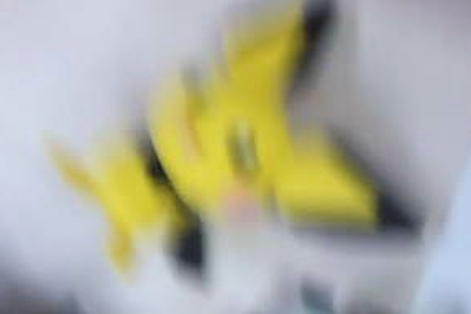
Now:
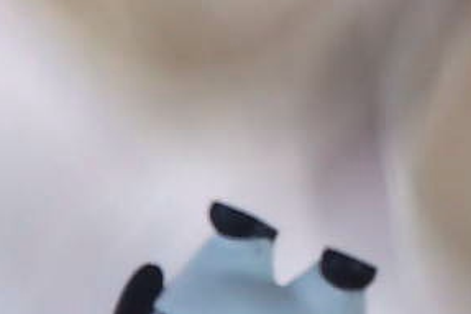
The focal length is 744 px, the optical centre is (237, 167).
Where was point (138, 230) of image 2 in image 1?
out of view
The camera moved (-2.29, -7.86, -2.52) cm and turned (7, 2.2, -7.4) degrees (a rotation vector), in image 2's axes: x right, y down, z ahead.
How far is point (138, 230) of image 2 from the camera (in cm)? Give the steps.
Same point in image 1: out of view, so can't triangulate
Depth by eye ≈ 23.4 cm
